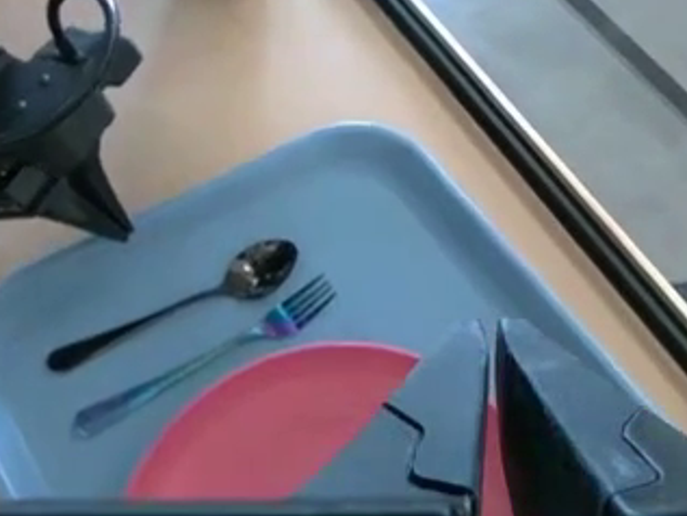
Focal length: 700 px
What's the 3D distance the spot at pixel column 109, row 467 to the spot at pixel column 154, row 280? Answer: About 5.1 inches, straight-line.
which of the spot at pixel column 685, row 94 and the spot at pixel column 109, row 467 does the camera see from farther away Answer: The spot at pixel column 685, row 94 is the more distant one.
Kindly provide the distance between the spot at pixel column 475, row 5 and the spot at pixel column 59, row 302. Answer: 74.9 inches
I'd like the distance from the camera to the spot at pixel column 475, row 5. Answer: Maybe 83.5 inches.
